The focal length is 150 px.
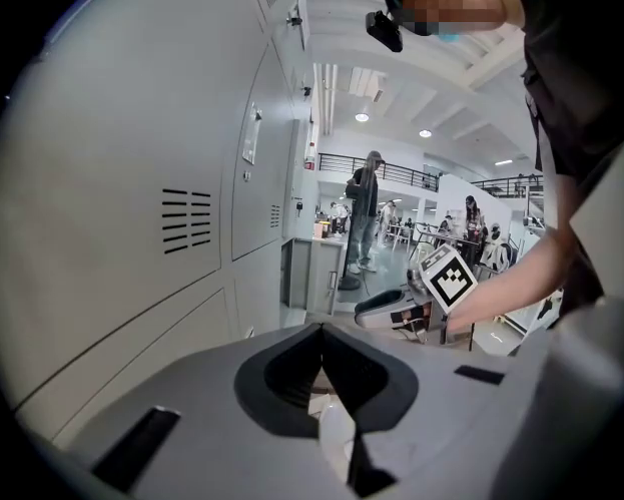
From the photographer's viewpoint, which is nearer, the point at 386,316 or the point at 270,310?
the point at 386,316

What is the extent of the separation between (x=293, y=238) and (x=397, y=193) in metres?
6.363

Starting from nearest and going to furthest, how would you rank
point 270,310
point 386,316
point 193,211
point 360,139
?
point 193,211, point 386,316, point 270,310, point 360,139

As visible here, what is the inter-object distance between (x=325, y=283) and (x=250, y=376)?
0.762 m

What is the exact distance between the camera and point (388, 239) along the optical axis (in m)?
4.629

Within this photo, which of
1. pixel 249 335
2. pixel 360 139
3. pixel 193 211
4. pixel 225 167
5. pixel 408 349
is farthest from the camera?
pixel 360 139

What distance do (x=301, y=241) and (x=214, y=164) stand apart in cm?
62.3

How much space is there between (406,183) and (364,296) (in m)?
5.997

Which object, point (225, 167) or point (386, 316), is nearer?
point (225, 167)

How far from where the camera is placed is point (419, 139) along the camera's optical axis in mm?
4303

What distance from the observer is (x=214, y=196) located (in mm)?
171

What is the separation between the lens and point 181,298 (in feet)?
0.429

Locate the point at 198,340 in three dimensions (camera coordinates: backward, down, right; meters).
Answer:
(-0.152, 0.115, -0.146)

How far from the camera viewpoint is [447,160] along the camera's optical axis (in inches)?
177.12

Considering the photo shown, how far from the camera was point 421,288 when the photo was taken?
19.3 cm

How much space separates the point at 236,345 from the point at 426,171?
25.035 ft

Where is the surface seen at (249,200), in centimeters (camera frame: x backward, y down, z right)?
(-26.5, -9.2, -11.6)

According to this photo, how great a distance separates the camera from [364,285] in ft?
5.845

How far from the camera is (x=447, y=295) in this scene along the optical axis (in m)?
0.158

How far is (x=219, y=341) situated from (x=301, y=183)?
77.4 centimetres

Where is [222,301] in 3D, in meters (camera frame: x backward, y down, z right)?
(-0.210, 0.079, -0.138)

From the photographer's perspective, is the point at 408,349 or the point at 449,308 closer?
the point at 408,349

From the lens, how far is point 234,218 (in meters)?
0.226
